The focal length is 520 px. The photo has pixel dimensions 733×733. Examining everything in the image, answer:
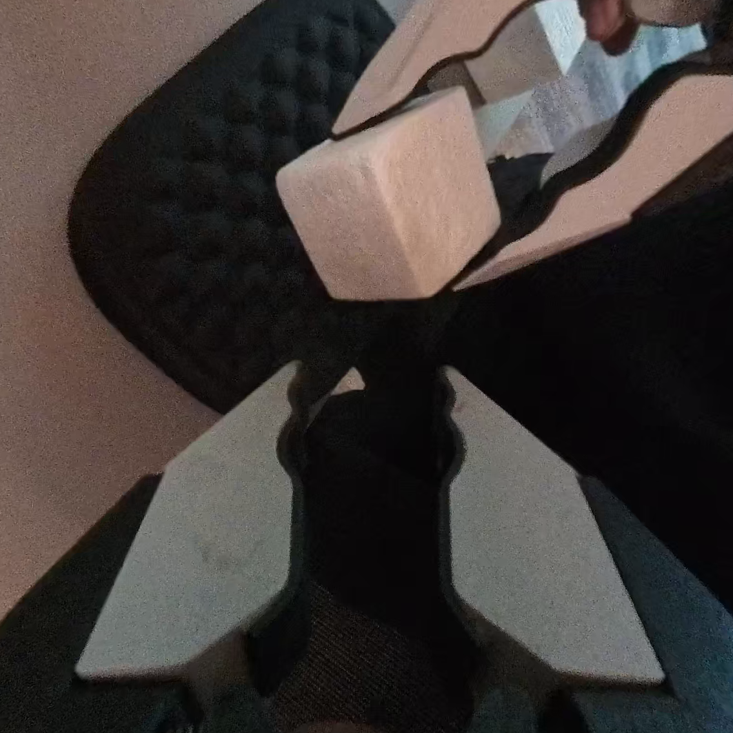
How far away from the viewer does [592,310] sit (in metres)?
0.251

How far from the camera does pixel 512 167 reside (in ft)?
1.099

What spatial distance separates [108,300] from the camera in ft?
0.595

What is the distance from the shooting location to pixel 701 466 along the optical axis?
0.190 meters

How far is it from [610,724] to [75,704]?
2.40 inches

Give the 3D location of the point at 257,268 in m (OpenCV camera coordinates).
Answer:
(-0.042, -0.036, 0.208)

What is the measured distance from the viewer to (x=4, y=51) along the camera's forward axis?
171mm

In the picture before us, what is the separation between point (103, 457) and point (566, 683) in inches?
7.11

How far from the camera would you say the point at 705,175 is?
0.164 metres

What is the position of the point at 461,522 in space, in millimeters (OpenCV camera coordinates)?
(15, 26, 81)

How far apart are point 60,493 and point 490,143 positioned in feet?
0.943

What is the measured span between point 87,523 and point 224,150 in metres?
0.145

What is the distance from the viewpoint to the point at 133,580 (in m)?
0.072

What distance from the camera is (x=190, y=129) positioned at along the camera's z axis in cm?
19.0

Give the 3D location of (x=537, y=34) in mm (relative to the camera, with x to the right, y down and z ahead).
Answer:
(83, -159, 272)

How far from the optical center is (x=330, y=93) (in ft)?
0.738
